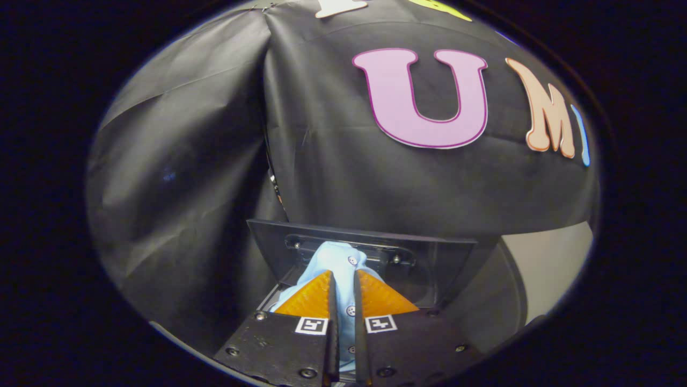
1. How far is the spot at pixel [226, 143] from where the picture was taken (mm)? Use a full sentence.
The spot at pixel [226, 143] lies at roughly 311mm from the camera.
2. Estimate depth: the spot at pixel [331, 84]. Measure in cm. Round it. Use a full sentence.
From the lens, the spot at pixel [331, 84] is about 32cm away.
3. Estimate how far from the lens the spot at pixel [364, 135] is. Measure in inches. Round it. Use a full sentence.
The estimated depth of the spot at pixel [364, 135] from the camera is 15in.
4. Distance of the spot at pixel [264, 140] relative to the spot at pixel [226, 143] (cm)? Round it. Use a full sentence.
The spot at pixel [264, 140] lies at a distance from the spot at pixel [226, 143] of about 11cm.
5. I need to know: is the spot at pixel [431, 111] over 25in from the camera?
no
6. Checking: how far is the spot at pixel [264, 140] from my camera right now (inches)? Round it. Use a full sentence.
Relative to the camera, the spot at pixel [264, 140] sits at a depth of 16in.
